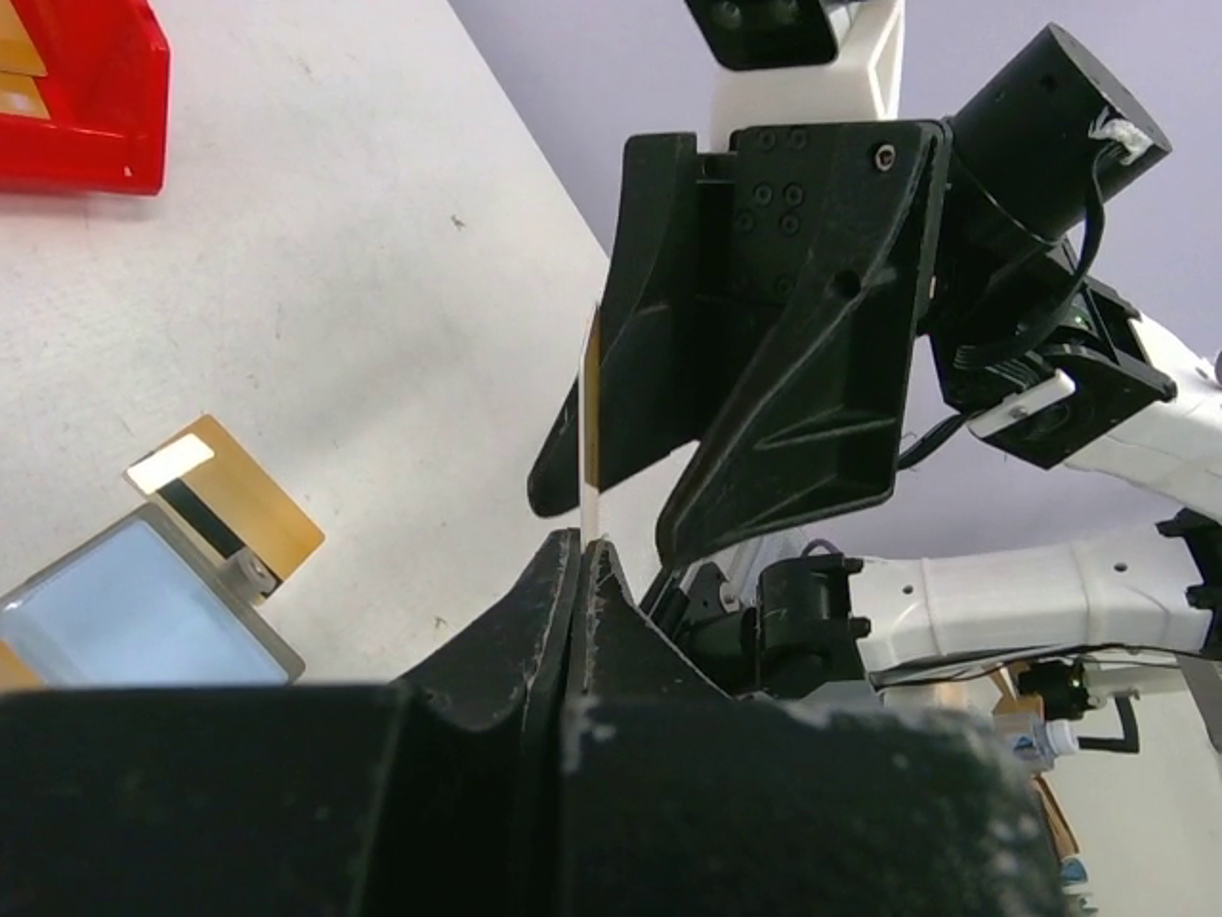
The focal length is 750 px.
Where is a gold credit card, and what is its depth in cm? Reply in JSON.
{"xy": [201, 476], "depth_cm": 35.4}
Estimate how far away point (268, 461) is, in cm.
38.4
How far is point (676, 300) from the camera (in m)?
0.233
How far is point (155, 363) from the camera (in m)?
0.357
